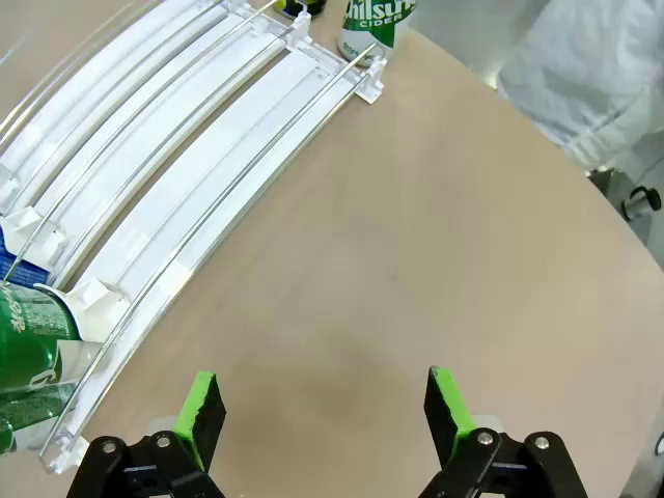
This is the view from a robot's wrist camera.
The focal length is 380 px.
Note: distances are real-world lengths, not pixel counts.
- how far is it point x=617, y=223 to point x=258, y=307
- 303 millimeters
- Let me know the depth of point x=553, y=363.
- 239 millimeters
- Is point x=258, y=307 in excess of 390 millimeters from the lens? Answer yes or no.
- no
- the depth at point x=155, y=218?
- 261 millimeters
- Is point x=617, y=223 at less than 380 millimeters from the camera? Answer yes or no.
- yes
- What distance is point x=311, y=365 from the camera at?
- 242 millimeters
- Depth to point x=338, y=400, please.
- 238 millimeters
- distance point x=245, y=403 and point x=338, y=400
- 62 millimeters
